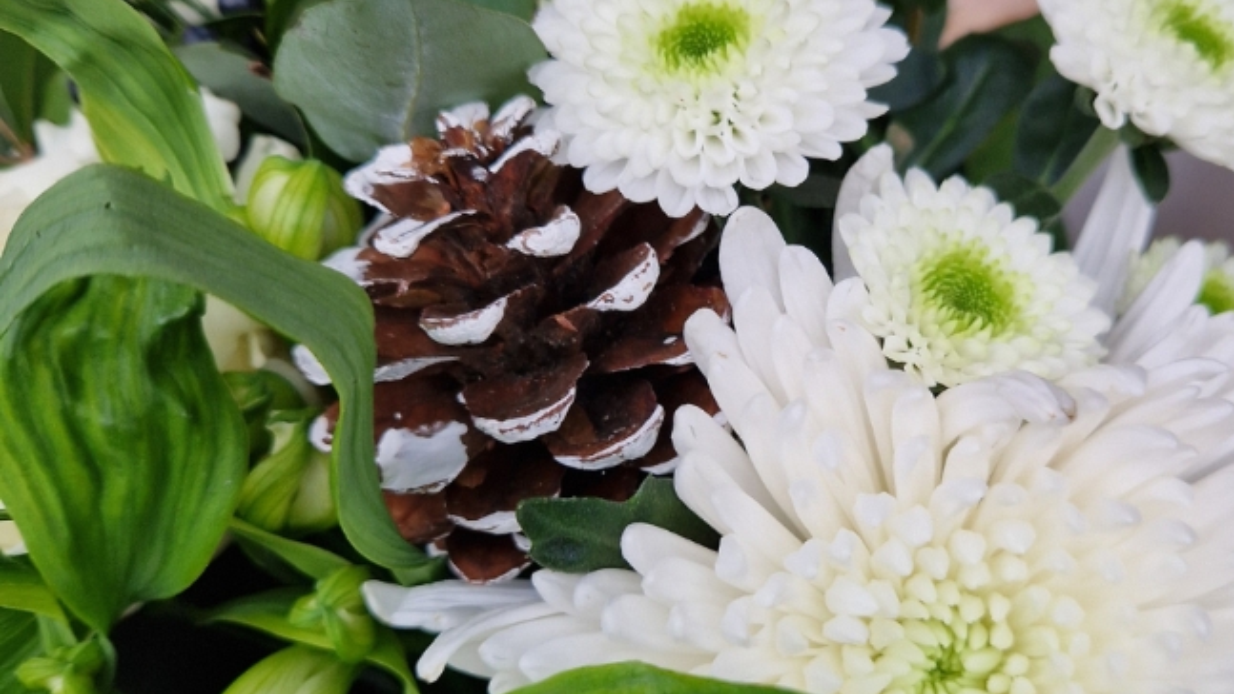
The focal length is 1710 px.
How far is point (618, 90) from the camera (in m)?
0.21
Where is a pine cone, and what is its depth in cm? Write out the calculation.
Position in the image: (521, 332)
Edge pixels: (517, 100), (521, 565)
Apparent span = sqrt((521 - 517)**2 + (565 - 100)**2) = 465 px
Physical span ~ 5.7 cm
Depth = focal length * physical span / apparent span = 1710 * 5.7 / 465 = 21.0 cm
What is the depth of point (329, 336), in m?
0.17
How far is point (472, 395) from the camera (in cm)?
20.6
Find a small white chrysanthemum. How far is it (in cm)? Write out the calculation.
Position in the image: (710, 56)
Edge pixels: (534, 82), (893, 29)
Apparent span = sqrt((893 - 534)**2 + (82 - 29)**2) = 363 px
Physical span ~ 4.5 cm
Depth = focal length * physical span / apparent span = 1710 * 4.5 / 363 = 21.2 cm
